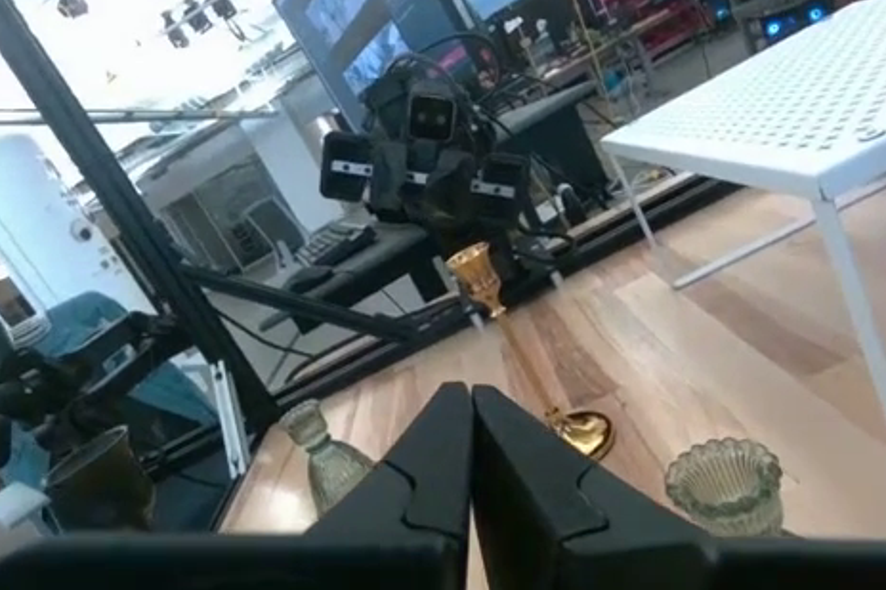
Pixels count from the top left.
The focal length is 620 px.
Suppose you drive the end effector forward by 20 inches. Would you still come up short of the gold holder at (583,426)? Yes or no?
no
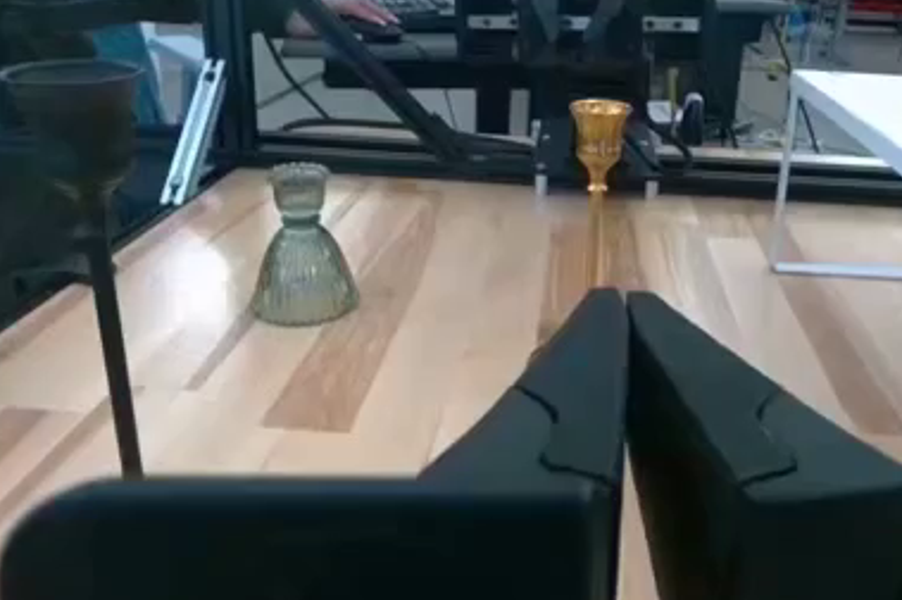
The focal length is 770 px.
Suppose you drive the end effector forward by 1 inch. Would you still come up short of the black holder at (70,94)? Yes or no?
yes
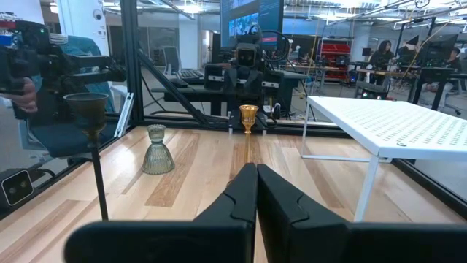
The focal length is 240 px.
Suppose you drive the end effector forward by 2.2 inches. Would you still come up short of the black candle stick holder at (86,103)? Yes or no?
yes
